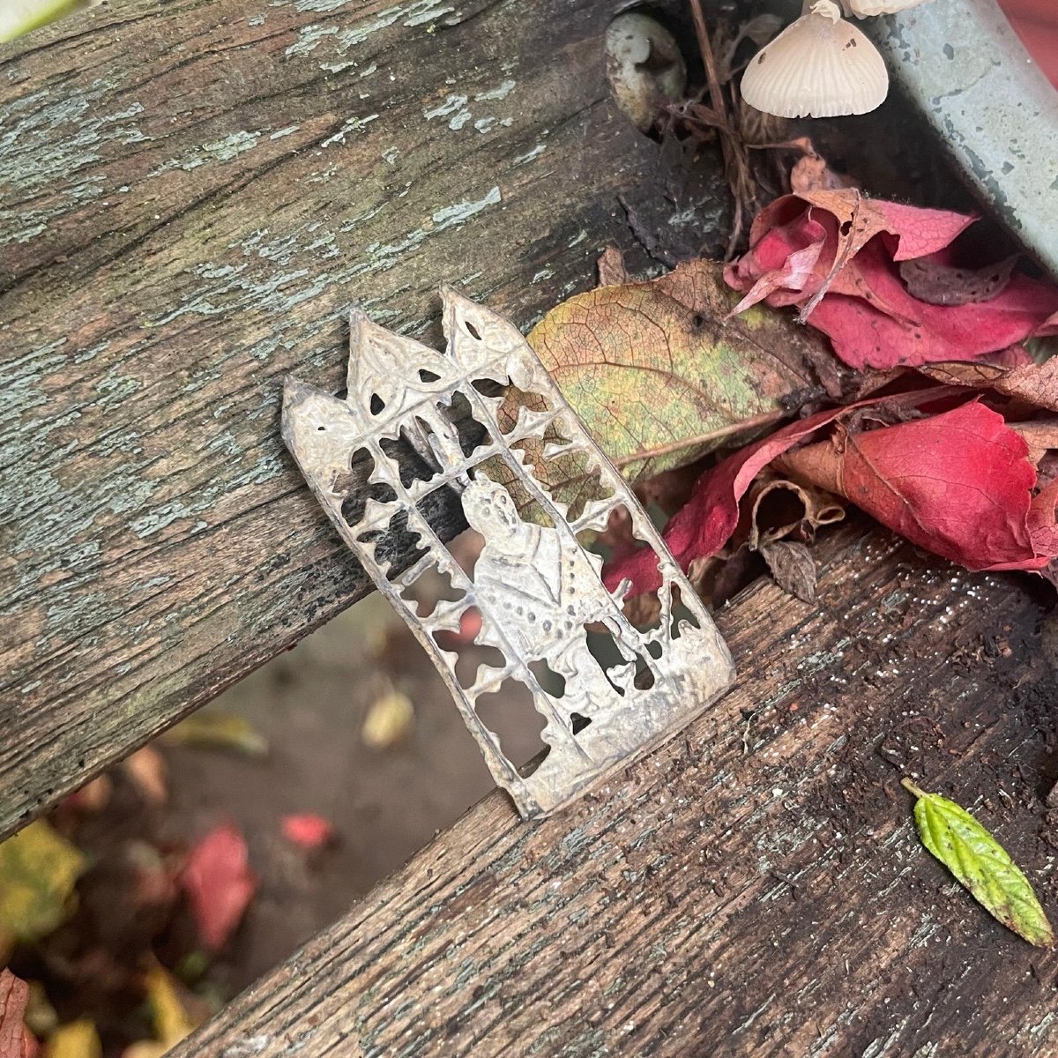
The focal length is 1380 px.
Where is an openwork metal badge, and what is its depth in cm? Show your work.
Location: (519, 551)
Endpoints: (354, 314), (642, 750)
Apparent size = sqrt((642 - 354)^2 + (750 - 314)^2) = 523 px
Real size ≈ 7.2 cm
Distance from the camera = focal length * real size / apparent size = 1380 * 7.2 / 523 = 19.0 cm
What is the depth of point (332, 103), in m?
0.193
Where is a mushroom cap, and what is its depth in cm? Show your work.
Location: (816, 70)
Endpoints: (741, 78), (884, 64)
Apparent size = sqrt((884 - 741)^2 + (78 - 64)^2) = 144 px
Real size ≈ 1.9 cm
Distance from the camera = focal length * real size / apparent size = 1380 * 1.9 / 144 = 18.2 cm
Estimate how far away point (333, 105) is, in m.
0.194
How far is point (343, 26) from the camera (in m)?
0.193
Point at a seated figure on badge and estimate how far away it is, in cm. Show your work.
Location: (543, 596)
Endpoints: (471, 483), (608, 695)
Apparent size = sqrt((608 - 471)^2 + (695 - 483)^2) = 252 px
Real size ≈ 3.4 cm
Distance from the camera = focal length * real size / apparent size = 1380 * 3.4 / 252 = 18.6 cm
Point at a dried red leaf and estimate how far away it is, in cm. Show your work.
Location: (711, 507)
Endpoints: (609, 589), (853, 406)
Apparent size = sqrt((853 - 609)^2 + (589 - 406)^2) = 305 px
Real size ≈ 4.4 cm
Distance from the camera = focal length * real size / apparent size = 1380 * 4.4 / 305 = 19.9 cm
